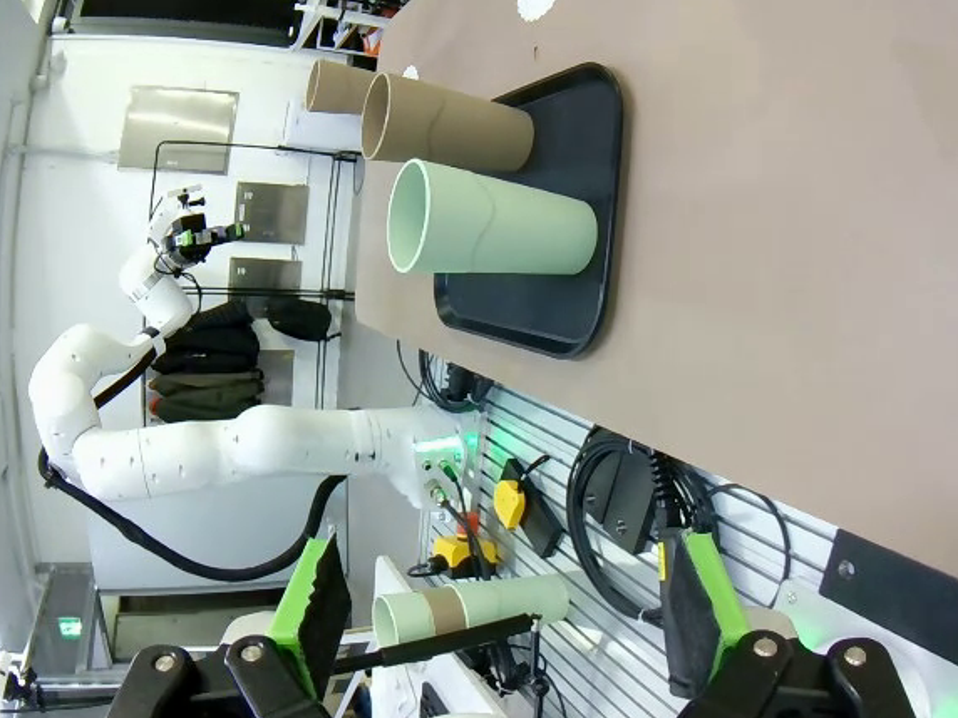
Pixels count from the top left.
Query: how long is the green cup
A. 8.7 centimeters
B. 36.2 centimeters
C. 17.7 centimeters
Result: C
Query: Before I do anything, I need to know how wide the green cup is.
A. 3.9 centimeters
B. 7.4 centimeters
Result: B
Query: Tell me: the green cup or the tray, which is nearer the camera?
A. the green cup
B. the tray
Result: A
